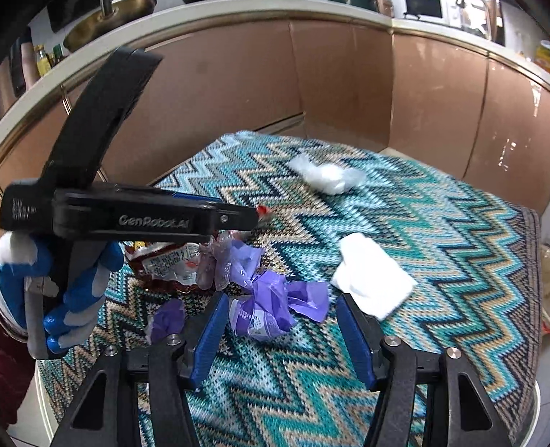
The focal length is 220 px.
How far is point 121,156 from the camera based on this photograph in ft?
1.256

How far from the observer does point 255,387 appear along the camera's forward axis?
0.127 metres

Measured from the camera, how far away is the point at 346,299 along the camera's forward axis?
4.10 inches

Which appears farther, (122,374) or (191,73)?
(191,73)

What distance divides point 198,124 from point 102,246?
1.451ft

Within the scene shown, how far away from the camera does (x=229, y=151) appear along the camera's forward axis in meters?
0.375

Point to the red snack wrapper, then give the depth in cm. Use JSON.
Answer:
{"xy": [167, 264], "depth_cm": 20.3}

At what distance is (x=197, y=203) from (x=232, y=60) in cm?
48.9

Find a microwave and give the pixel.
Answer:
(424, 7)

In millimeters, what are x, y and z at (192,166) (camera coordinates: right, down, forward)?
(-147, -102, 371)

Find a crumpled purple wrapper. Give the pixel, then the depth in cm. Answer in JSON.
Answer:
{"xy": [272, 303], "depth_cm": 13.2}

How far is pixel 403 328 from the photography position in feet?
0.452

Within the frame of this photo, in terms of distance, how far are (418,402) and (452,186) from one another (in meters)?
0.260

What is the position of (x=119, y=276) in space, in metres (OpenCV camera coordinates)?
(-0.195, 0.062, 0.223)

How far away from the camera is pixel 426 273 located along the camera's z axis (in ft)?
0.539

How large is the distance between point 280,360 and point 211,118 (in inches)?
20.01

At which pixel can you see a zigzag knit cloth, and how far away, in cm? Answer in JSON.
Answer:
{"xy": [438, 245], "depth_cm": 17.9}

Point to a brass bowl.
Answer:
(110, 18)

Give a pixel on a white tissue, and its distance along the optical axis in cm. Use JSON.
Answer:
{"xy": [370, 274], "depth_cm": 15.8}

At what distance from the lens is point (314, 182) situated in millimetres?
248

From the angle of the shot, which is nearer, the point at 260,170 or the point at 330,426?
the point at 330,426

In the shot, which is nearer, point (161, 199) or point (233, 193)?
point (161, 199)

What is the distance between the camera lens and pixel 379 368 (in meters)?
0.061
